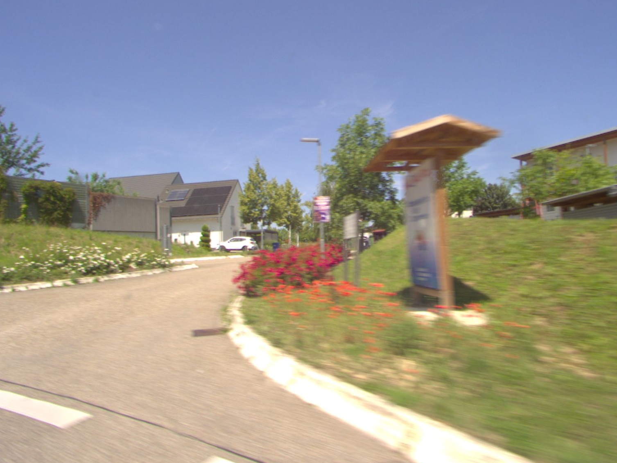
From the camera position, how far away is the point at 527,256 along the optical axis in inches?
257

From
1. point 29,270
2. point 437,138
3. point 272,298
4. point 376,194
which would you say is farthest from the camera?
point 376,194

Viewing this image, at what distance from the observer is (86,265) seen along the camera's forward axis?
1372cm

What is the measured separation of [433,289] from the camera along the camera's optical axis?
5.62 m

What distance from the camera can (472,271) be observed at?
7136 millimetres

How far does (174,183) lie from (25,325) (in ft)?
160

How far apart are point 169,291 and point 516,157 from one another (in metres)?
34.2

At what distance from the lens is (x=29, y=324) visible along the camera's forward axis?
276 inches

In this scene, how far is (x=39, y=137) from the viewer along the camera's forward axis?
30.1 metres

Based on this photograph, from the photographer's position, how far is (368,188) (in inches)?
795

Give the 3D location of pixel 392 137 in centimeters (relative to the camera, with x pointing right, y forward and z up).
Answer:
(107, 503, 114)

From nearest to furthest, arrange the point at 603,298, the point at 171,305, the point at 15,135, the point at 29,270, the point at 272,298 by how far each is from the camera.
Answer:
the point at 603,298, the point at 272,298, the point at 171,305, the point at 29,270, the point at 15,135

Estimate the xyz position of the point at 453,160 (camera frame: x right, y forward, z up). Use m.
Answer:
(2.19, 5.99, 1.03)

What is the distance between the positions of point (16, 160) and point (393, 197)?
26462 millimetres

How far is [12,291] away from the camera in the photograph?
10.7m

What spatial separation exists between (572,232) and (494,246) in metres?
1.37

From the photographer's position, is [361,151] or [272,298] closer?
[272,298]

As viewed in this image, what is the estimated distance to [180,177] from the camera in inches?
2263

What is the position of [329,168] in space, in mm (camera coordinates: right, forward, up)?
(1203, 22844, 3444)

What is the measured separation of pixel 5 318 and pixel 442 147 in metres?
7.97

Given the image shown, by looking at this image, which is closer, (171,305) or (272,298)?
(272,298)

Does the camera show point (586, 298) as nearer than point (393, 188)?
Yes

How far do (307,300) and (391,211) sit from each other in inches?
521
